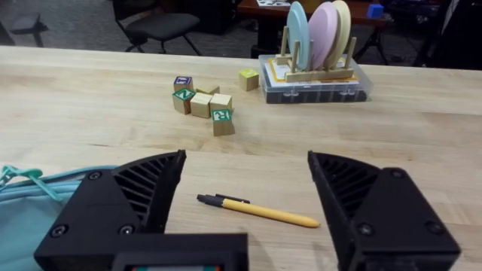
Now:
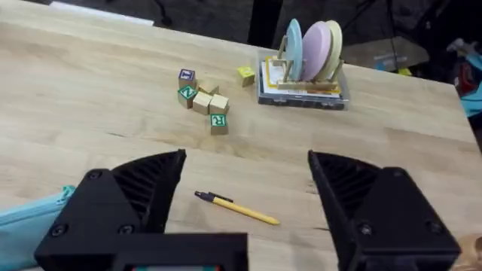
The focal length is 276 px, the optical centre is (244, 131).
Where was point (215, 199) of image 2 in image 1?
[225, 202]
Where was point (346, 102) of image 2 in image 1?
[367, 92]
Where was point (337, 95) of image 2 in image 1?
[356, 82]
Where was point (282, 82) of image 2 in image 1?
[291, 73]
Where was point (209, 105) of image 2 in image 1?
[210, 103]
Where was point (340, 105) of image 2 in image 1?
[361, 95]
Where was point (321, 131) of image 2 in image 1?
[346, 122]
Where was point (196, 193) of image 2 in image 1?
[199, 196]
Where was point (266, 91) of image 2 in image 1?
[273, 85]
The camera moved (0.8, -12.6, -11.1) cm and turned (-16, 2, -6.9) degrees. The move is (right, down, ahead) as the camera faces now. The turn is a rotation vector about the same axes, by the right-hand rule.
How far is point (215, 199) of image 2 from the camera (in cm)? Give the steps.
Same point in image 1: (225, 202)
Lens distortion: small
Without the rotation = (225, 202) rotated by (16, -2, 6.9) degrees = (212, 120)
Disparity in y = 120 − 199 = -79 px
Pixels from centre = 120 − 131 = -11 px
Depth = (focal length × move down − pixels from centre × move ahead) / disparity = (276 × (-12.6) − (-11) × (-11.1)) / (-79) = (-3477.6 − 122.1) / (-79) = -3599.7 / (-79) = 45.6 cm
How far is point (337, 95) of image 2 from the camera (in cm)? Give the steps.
Same point in image 1: (356, 82)
Lens distortion: small
Without the rotation = (356, 82) rotated by (16, -2, 6.9) degrees = (364, 13)
Disparity in y = 13 − 95 = -82 px
Pixels from centre = 13 − 131 = -118 px
Depth = (focal length × move down − pixels from centre × move ahead) / disparity = (276 × (-12.6) − (-118) × (-11.1)) / (-82) = (-3477.6 − 1309.8) / (-82) = -4787.4 / (-82) = 58.4 cm
